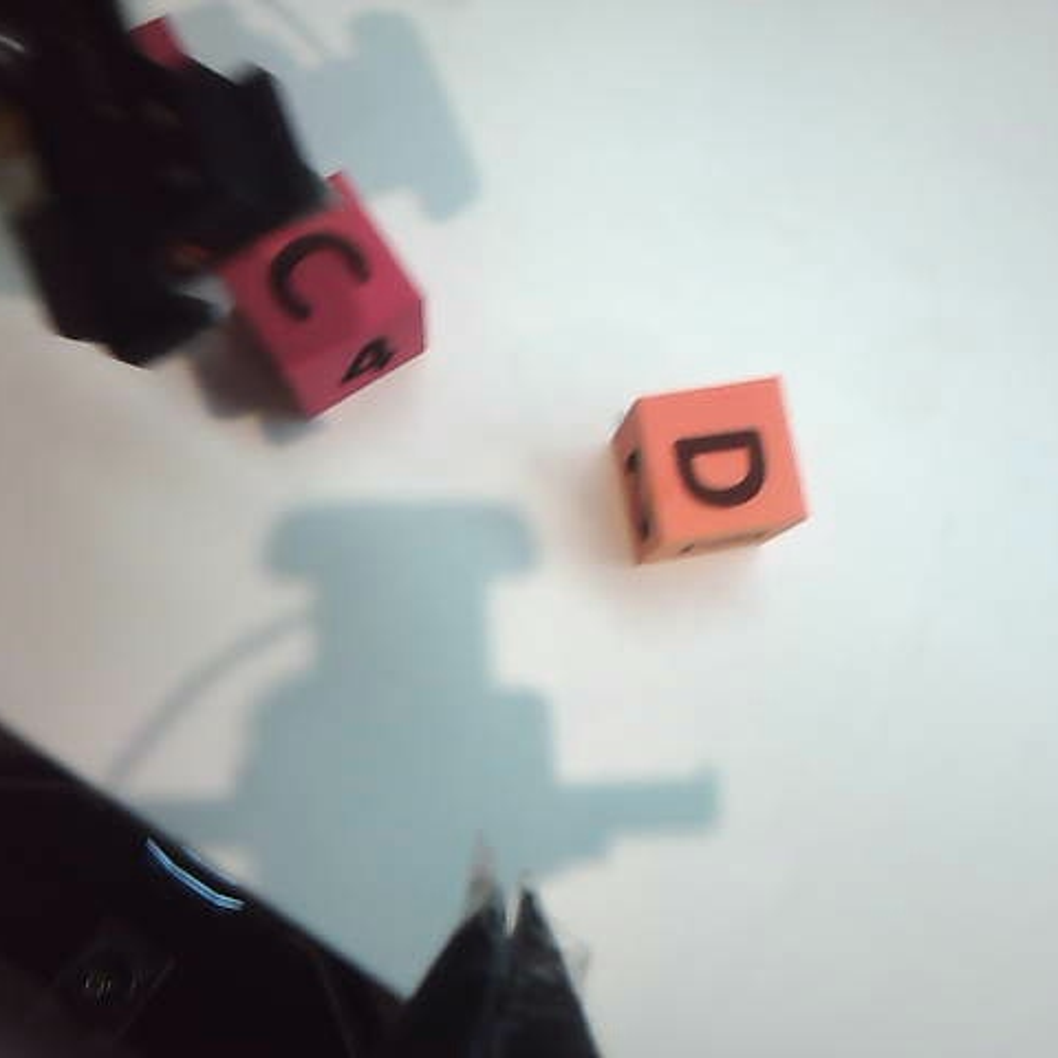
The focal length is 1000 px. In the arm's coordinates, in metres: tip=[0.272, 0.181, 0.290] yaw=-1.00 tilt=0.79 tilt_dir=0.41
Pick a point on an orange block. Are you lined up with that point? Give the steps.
Orange block: pixel (704, 457)
Going straight down, the gripper lands at: (464, 795)
Error right in the picture ~ 0.073 m
Error up in the picture ~ 0.111 m
Picture right, in the arm's axes = (cos(yaw), sin(yaw)) = (cos(-1.00), sin(-1.00)) = (0.540, -0.841)
Picture up, in the arm's axes = (-sin(yaw), cos(yaw)) = (0.841, 0.540)
Move = error right * picture right + error up * picture up = 0.073 * (0.540, -0.841) + 0.111 * (0.841, 0.540) = (0.133, -0.001) m
Target = tip + move = (0.272, 0.181) + (0.133, -0.001) = (0.405, 0.180) m
Distance to move = sqrt(0.133**2 + (-0.001)**2) = 0.133 m
Lined up (within 0.02 m)? 0.133 >= 0.02, so no
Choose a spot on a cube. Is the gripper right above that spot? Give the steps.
Cube: pixel (331, 307)
Going straight down, the gripper lands at: (464, 795)
Error right in the picture ~ -0.050 m
Error up in the picture ~ 0.153 m
Picture right, in the arm's axes = (cos(yaw), sin(yaw)) = (cos(-1.00), sin(-1.00)) = (0.540, -0.841)
Picture up, in the arm's axes = (-sin(yaw), cos(yaw)) = (0.841, 0.540)
Move = error right * picture right + error up * picture up = -0.050 * (0.540, -0.841) + 0.153 * (0.841, 0.540) = (0.102, 0.125) m
Target = tip + move = (0.272, 0.181) + (0.102, 0.125) = (0.374, 0.306) m
Distance to move = sqrt(0.102**2 + 0.125**2) = 0.161 m
Lined up (within 0.02 m)? 0.161 >= 0.02, so no
